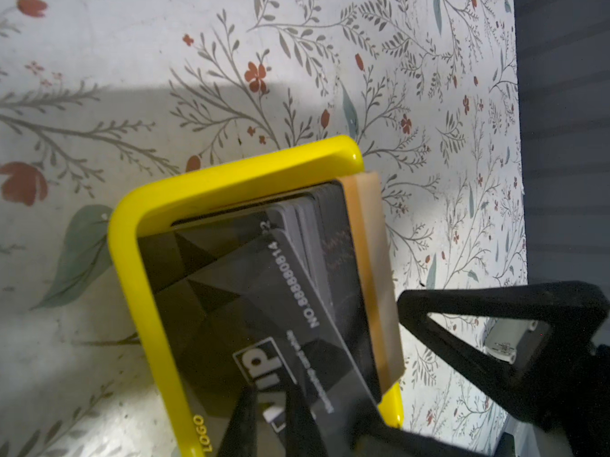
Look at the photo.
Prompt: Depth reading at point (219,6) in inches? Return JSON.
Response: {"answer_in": 4.8}

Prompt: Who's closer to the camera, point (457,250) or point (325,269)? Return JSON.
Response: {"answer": "point (325,269)"}

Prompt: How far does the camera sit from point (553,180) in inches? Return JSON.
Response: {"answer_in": 20.1}

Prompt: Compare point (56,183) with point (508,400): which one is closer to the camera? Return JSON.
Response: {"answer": "point (56,183)"}

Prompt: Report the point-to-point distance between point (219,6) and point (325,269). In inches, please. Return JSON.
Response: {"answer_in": 4.2}

